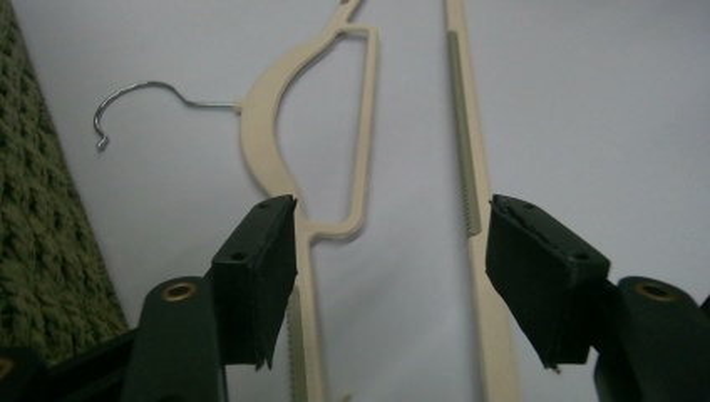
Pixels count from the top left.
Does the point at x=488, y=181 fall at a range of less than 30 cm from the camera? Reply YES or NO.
YES
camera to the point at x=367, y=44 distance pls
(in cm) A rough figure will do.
Roughly 24 cm from the viewpoint.
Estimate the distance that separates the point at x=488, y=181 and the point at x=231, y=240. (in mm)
I'd say 132 mm.
